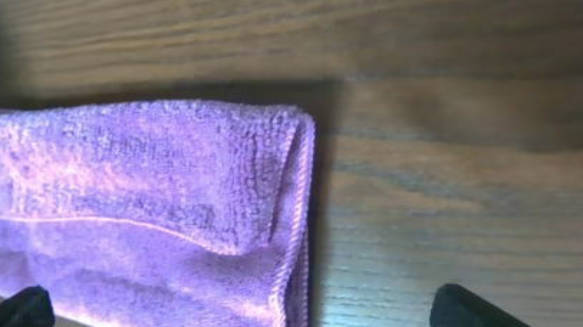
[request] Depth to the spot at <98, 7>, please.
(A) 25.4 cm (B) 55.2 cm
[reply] (A)
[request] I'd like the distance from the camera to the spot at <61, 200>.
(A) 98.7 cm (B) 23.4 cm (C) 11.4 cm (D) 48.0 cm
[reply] (B)
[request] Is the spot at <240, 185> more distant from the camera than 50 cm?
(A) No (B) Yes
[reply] (A)
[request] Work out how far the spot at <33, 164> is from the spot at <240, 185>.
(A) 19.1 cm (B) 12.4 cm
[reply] (B)
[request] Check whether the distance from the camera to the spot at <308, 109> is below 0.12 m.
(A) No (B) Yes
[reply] (A)
